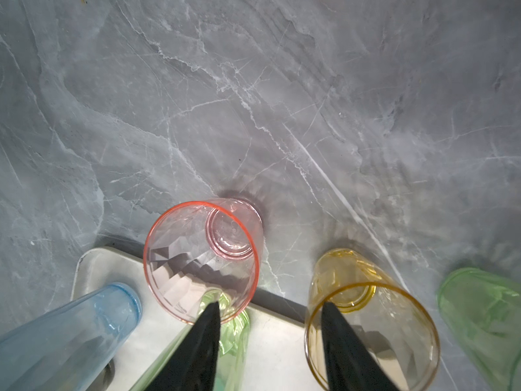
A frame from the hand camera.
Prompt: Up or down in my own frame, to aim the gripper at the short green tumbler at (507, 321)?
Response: down

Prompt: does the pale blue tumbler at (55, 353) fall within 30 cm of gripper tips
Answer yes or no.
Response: yes

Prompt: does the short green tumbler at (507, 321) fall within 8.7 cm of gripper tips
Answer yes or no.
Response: no

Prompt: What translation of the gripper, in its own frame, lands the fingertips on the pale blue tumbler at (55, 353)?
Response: 16.2 cm to the left, 9.4 cm down and 3.7 cm forward

